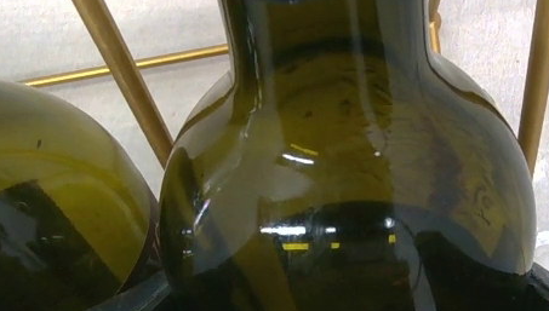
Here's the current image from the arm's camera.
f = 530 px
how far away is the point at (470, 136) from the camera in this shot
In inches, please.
3.2 inches

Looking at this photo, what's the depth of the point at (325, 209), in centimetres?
7.7 centimetres

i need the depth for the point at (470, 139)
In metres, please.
0.081 metres

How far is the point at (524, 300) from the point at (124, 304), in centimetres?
8.1 centimetres

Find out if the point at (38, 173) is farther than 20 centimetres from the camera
Nope

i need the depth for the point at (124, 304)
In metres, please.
0.105 metres

